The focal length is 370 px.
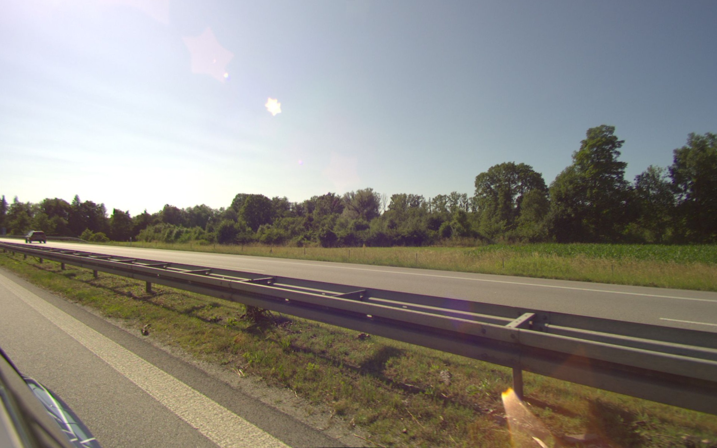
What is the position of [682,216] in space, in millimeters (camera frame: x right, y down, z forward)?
(40065, -693, 45321)

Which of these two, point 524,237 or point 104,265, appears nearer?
point 104,265

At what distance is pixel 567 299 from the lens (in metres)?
8.75

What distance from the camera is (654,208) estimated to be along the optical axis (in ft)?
152

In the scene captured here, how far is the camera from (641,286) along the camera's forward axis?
11.4 m

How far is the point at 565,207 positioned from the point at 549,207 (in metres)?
4.62

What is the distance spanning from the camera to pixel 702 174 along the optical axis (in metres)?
43.1

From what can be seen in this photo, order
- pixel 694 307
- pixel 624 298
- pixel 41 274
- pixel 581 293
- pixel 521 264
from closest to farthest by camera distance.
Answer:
pixel 694 307
pixel 624 298
pixel 581 293
pixel 41 274
pixel 521 264

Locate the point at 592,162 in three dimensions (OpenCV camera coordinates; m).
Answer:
(31.55, -7.72, 48.99)

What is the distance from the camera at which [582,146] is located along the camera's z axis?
2098 inches

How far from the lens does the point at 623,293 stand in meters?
9.90

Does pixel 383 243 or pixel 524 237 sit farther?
pixel 383 243

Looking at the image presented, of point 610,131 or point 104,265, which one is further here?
point 610,131

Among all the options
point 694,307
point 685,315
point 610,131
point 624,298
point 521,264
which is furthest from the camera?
point 610,131

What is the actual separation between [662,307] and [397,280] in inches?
259

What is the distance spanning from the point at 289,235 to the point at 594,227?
52.5 m

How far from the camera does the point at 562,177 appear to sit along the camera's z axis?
52.6m

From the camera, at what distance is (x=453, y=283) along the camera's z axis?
11.6m

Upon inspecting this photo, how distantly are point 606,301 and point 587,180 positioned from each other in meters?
49.3

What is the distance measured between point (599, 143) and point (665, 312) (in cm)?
5054

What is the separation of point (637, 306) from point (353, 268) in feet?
35.1

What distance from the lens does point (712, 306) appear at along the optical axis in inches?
320

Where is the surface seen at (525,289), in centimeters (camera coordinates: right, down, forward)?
(478, 179, 1034)
